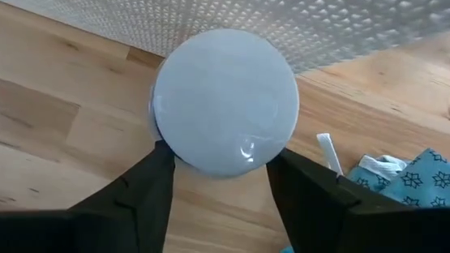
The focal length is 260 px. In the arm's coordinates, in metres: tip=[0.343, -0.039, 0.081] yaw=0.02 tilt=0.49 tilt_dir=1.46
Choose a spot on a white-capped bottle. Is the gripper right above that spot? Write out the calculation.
White-capped bottle: at (225, 100)
Where the gripper would land: (225, 153)
Error right in the image ≈ -0.003 m
Error up in the image ≈ 0.018 m
Image right, in the arm's axes = (cos(yaw), sin(yaw)) = (cos(0.02), sin(0.02)) = (1.000, 0.020)
Image up, in the arm's axes = (-sin(yaw), cos(yaw)) = (-0.020, 1.000)
Move = error right · image right + error up · image up = -0.003 · (1.000, 0.020) + 0.018 · (-0.020, 1.000) = (-0.003, 0.018) m
Goal = tip + move = (0.343, -0.039) + (-0.003, 0.018) = (0.340, -0.021) m
Length of the move = √((-0.003)² + 0.018²) = 0.018 m
Lined up (within 0.02 m)? 0.018 < 0.02, so yes
